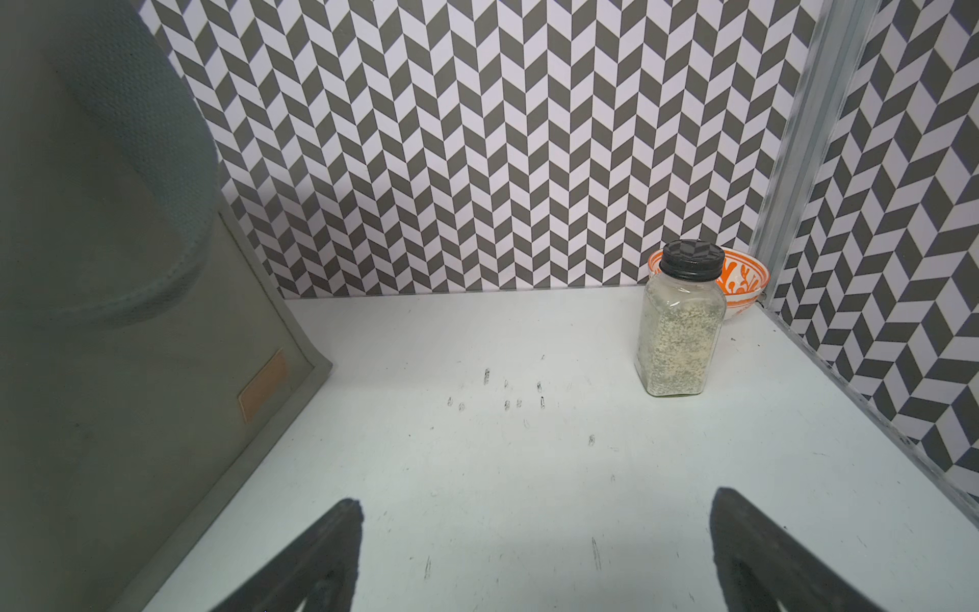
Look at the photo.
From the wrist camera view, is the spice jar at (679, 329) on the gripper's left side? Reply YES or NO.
NO.

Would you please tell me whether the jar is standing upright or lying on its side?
Standing upright

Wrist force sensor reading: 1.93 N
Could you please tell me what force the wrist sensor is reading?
1.93 N

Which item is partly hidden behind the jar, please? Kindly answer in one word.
Bowl

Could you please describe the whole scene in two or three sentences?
A white, scuffed work surface stands in front of walls covered in a black-and-white zigzag pattern, with two dark gripper fingers at the bottom edge. On the right are a clear container with a dark lid and pale, grainy contents, and an orange-and-white patterned bowl. A large grey-green object with an orange-brown patch fills the left side.

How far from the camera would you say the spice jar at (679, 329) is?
10.3 inches.

